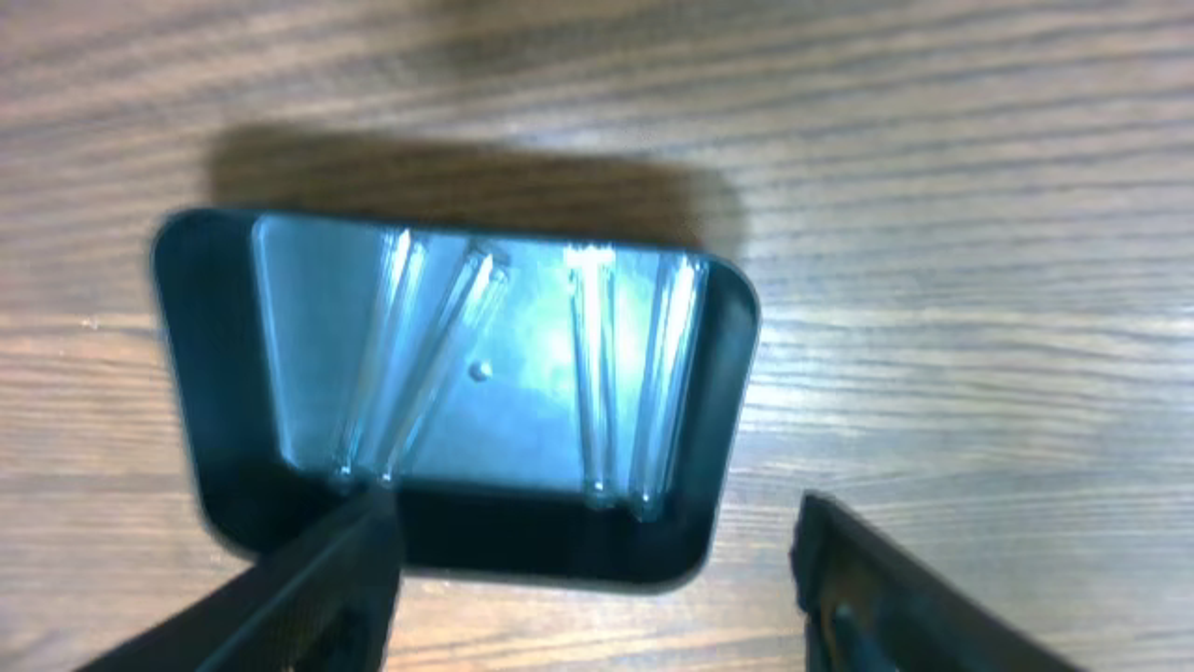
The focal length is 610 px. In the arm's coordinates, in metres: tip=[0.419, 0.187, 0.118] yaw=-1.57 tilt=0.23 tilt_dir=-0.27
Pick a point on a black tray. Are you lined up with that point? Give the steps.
Black tray: pixel (504, 521)
Going straight down, the gripper lands at: (601, 286)
Error right in the picture ~ -0.041 m
Error up in the picture ~ -0.094 m
Picture right, in the arm's axes = (cos(yaw), sin(yaw)) = (cos(-1.57), sin(-1.57)) = (0.001, -1.000)
Picture up, in the arm's axes = (-sin(yaw), cos(yaw)) = (1.000, 0.001)
Move = error right * picture right + error up * picture up = -0.041 * (0.001, -1.000) + (-0.094) * (1.000, 0.001) = (-0.094, 0.041) m
Target = tip + move = (0.419, 0.187) + (-0.094, 0.041) = (0.325, 0.228) m
Distance to move = sqrt((-0.094)**2 + 0.041**2) = 0.103 m
Lined up (within 0.02 m)? 0.103 >= 0.02, so no
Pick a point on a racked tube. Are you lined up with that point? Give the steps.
Racked tube: pixel (681, 271)
Going straight down, the gripper lands at: (601, 286)
Error right in the picture ~ 0.029 m
Error up in the picture ~ 0.005 m
Picture right, in the arm's axes = (cos(yaw), sin(yaw)) = (cos(-1.57), sin(-1.57)) = (0.001, -1.000)
Picture up, in the arm's axes = (-sin(yaw), cos(yaw)) = (1.000, 0.001)
Move = error right * picture right + error up * picture up = 0.029 * (0.001, -1.000) + 0.005 * (1.000, 0.001) = (0.005, -0.029) m
Target = tip + move = (0.419, 0.187) + (0.005, -0.029) = (0.424, 0.158) m
Distance to move = sqrt(0.005**2 + (-0.029)**2) = 0.029 m
Lined up (within 0.02 m)? 0.029 >= 0.02, so no
